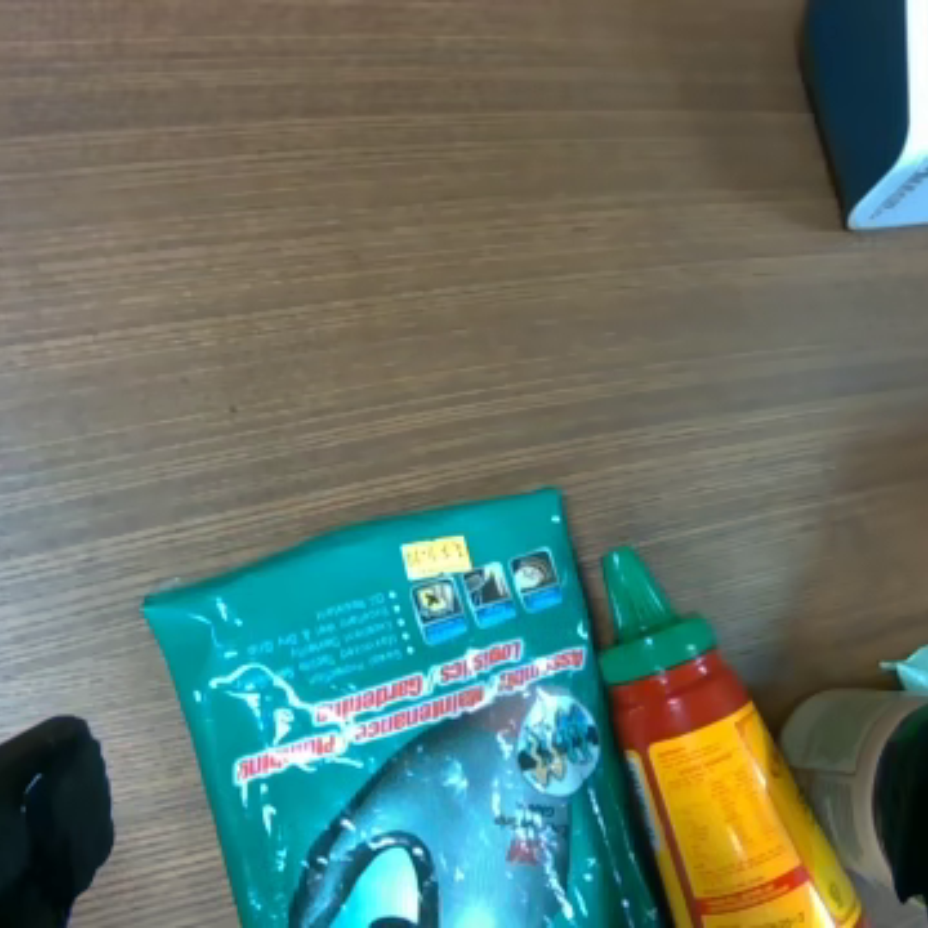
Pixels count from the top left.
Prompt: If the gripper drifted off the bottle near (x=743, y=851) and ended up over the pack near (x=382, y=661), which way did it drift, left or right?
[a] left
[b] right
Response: [a]

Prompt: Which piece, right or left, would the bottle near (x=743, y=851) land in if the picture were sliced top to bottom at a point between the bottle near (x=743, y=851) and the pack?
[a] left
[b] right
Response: [b]

